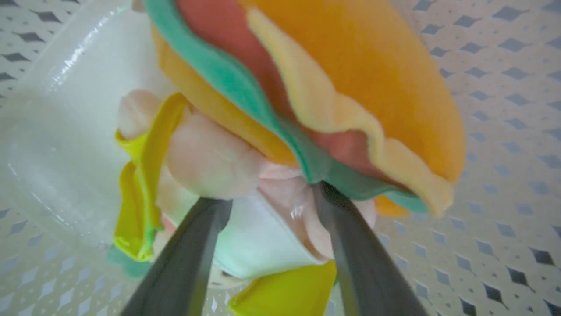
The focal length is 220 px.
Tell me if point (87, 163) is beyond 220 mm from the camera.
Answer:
no
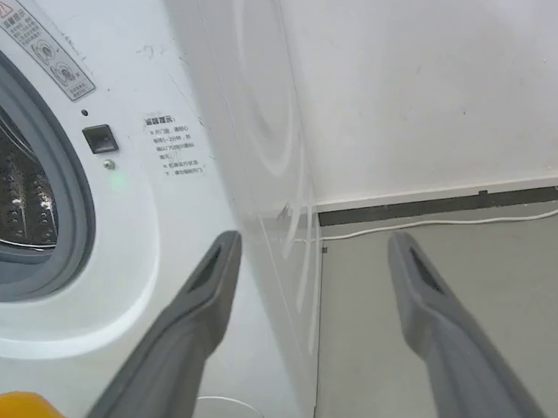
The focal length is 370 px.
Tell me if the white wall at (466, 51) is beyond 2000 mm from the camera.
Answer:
no
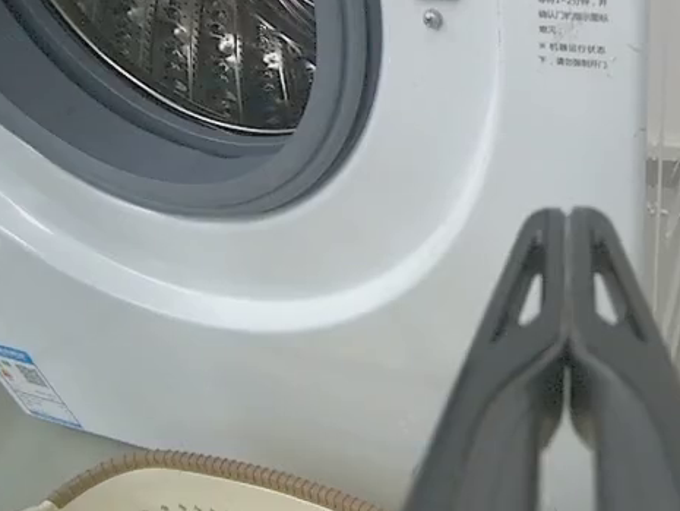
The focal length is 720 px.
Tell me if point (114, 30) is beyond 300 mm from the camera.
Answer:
yes
